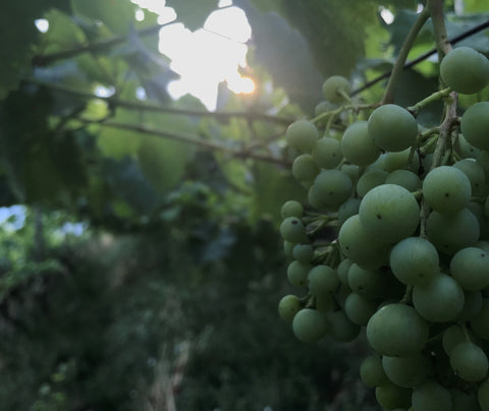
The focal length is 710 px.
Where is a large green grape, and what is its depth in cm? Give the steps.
Position in the image: (389, 213)
Endpoints: (361, 202), (418, 222)
Size in the image = sqrt((418 - 361)^2 + (222 - 202)^2) = 60 px
True size ≈ 1.4 cm
Distance = focal length * true size / size in the image = 710 * 1.4 / 60 = 16.6 cm
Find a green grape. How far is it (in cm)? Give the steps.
Position in the image: (397, 331)
Endpoints: (367, 328), (428, 334)
Size in the image = sqrt((428 - 367)^2 + (334 - 328)^2) = 61 px
True size ≈ 1.5 cm
Distance = focal length * true size / size in the image = 710 * 1.5 / 61 = 17.5 cm
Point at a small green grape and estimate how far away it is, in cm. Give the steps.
Position in the image: (392, 127)
Endpoints: (371, 114), (414, 142)
Size in the image = sqrt((414 - 371)^2 + (142 - 114)^2) = 51 px
True size ≈ 1.3 cm
Distance = focal length * true size / size in the image = 710 * 1.3 / 51 = 18.1 cm
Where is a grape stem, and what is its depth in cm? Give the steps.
Position in the image: (404, 55)
Endpoints: (383, 103), (429, 0)
Size in the image = sqrt((429 - 383)^2 + (103 - 0)^2) = 113 px
True size ≈ 3.5 cm
Distance = focal length * true size / size in the image = 710 * 3.5 / 113 = 22.0 cm
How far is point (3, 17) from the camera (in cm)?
33.0
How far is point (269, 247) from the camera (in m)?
0.740
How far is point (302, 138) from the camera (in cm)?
22.1
